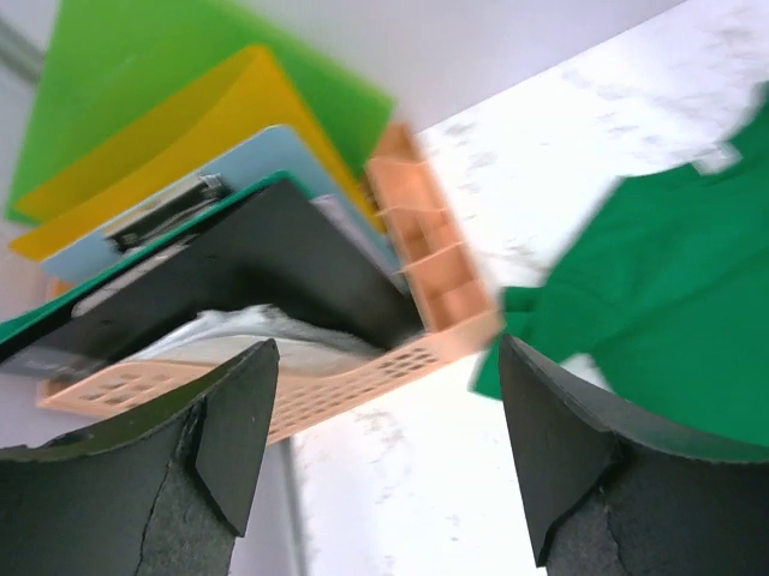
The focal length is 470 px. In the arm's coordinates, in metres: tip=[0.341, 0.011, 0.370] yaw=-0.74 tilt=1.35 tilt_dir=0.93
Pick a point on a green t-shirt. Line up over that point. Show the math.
Green t-shirt: pixel (657, 293)
Going straight down, the gripper lands at: (543, 458)
Error right in the image: about 0.131 m
Error up in the image: about 0.147 m
Image right, in the arm's axes = (cos(yaw), sin(yaw)) = (cos(-0.74), sin(-0.74)) = (0.738, -0.674)
Image up, in the arm's axes = (-sin(yaw), cos(yaw)) = (0.674, 0.738)
Move = error right * image right + error up * image up = 0.131 * (0.738, -0.674) + 0.147 * (0.674, 0.738) = (0.196, 0.020) m
Goal = tip + move = (0.341, 0.011) + (0.196, 0.020) = (0.537, 0.031) m
Length of the move = sqrt(0.196^2 + 0.020^2) = 0.197 m
Already lined up (within 0.02 m)? 0.197 >= 0.02, so no
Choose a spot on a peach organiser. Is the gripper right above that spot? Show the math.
Peach organiser: pixel (458, 309)
Going straight down, the gripper lands at: (543, 458)
Error right in the image: about -0.070 m
Error up in the image: about 0.166 m
Image right, in the arm's axes = (cos(yaw), sin(yaw)) = (cos(-0.74), sin(-0.74)) = (0.738, -0.674)
Image up, in the arm's axes = (-sin(yaw), cos(yaw)) = (0.674, 0.738)
Move = error right * image right + error up * image up = -0.070 * (0.738, -0.674) + 0.166 * (0.674, 0.738) = (0.060, 0.170) m
Goal = tip + move = (0.341, 0.011) + (0.060, 0.170) = (0.401, 0.181) m
Length of the move = sqrt(0.060^2 + 0.170^2) = 0.180 m
Lined up (within 0.02 m)? 0.180 >= 0.02, so no
